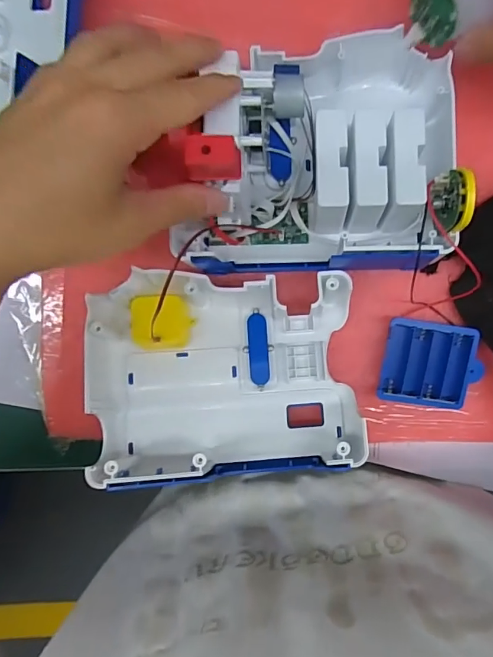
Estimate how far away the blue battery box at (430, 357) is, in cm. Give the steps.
Endpoints: (383, 356), (484, 373)
Actual size ≈ 7.9 cm
Apparent size = √((484 - 383)² + (373 - 356)²) = 102 px
Focal length ≈ 430 px
Depth = focal length · actual size / apparent size = 430 · 7.9 / 102 = 33.3 cm
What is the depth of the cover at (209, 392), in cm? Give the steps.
Endpoints: (85, 392), (355, 394)
Actual size ≈ 19.2 cm
Apparent size = √((355 - 85)² + (394 - 392)²) = 270 px
Depth = focal length · actual size / apparent size = 430 · 19.2 / 270 = 30.6 cm
